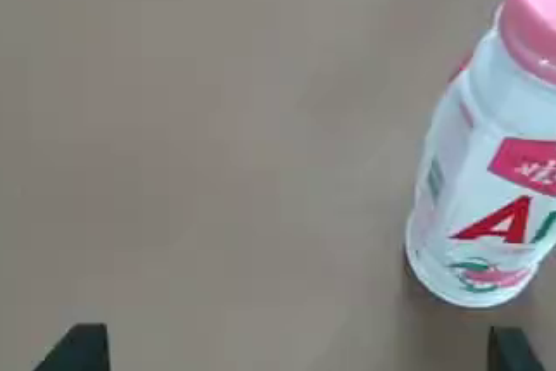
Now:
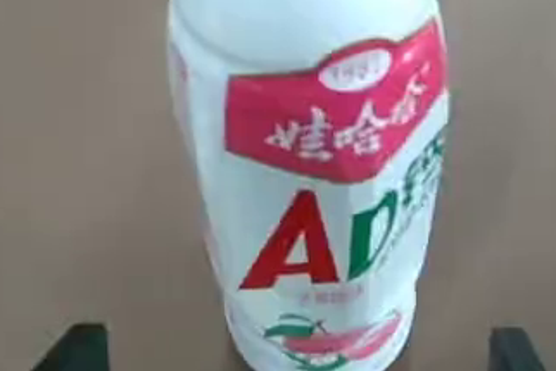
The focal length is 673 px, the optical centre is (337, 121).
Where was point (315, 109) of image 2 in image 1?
[551, 160]
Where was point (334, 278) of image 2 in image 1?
[520, 241]
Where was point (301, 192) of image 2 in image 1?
[522, 196]
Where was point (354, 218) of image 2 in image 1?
[550, 213]
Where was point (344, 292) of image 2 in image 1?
[522, 249]
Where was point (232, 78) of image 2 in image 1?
[507, 138]
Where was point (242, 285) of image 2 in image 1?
[453, 236]
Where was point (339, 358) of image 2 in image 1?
[493, 285]
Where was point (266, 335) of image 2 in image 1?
[451, 266]
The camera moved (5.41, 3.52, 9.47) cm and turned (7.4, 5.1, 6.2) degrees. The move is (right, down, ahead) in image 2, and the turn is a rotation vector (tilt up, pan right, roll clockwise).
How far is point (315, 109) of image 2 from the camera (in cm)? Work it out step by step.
In image 1: (551, 160)
Lens distortion: small
With the camera's turn undone = (551, 160) rotated by (-7.4, -5.1, -6.2) degrees = (497, 226)
Parallax in x = 497 - 315 = 182 px
Pixels from centre = 497 - 337 = 160 px
Depth = (focal length × move right - pixels from centre × move ahead) / parallax = (673 × 5.41 - 160 × 9.47) / 182 = (3640.93 - 1515.2) / 182 = 2125.73 / 182 = 11.7 cm
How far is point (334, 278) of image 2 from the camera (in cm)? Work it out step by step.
In image 1: (520, 241)
Lens distortion: small
With the camera's turn undone = (520, 241) rotated by (-7.4, -5.1, -6.2) degrees = (478, 312)
Parallax in x = 478 - 334 = 144 px
Pixels from centre = 478 - 337 = 141 px
Depth = (focal length × move right - pixels from centre × move ahead) / parallax = (673 × 5.41 - 141 × 9.47) / 144 = (3640.93 - 1335.27) / 144 = 2305.66 / 144 = 16.0 cm
